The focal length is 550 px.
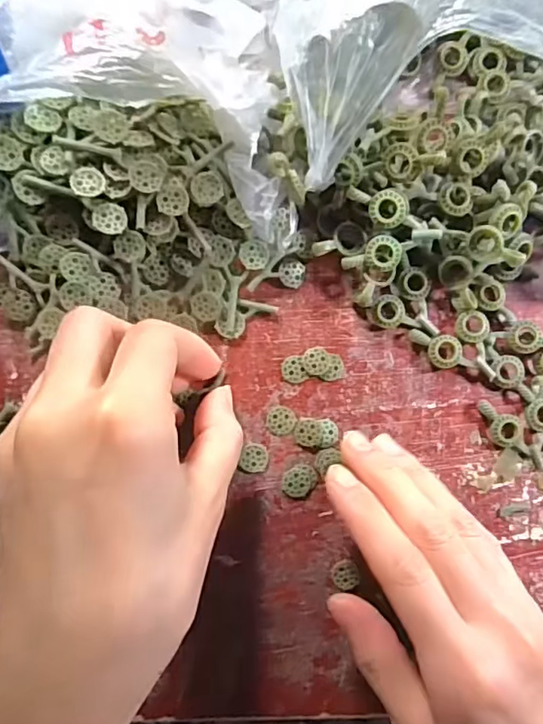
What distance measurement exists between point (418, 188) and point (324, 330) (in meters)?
0.068

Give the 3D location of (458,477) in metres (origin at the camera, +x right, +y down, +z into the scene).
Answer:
(0.082, 0.051, 0.222)

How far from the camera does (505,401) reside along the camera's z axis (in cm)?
22.9

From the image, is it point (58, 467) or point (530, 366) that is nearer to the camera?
point (58, 467)

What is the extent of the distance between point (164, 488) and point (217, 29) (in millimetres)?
154

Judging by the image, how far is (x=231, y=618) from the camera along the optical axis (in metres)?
0.211

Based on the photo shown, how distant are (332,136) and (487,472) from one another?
5.84 inches

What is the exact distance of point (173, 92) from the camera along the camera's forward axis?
0.191 m

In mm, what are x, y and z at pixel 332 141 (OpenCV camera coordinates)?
(25, -78, 206)

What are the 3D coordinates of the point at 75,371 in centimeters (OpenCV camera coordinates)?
(-5.6, 0.5, 17.0)

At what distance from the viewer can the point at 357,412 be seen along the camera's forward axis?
227 millimetres

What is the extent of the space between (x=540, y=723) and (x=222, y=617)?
12.0cm

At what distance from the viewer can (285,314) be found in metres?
0.233

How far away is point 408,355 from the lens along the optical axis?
231mm

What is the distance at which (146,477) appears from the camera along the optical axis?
0.510ft

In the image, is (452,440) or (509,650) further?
(452,440)

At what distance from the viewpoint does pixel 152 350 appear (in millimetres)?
175

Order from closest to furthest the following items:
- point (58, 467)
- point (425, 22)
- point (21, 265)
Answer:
point (58, 467)
point (425, 22)
point (21, 265)

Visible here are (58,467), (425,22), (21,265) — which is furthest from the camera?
(21,265)

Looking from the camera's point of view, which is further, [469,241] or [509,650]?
[469,241]

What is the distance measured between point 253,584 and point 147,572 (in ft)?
0.251

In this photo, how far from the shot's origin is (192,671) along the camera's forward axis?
0.208 metres

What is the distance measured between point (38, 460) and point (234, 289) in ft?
0.345
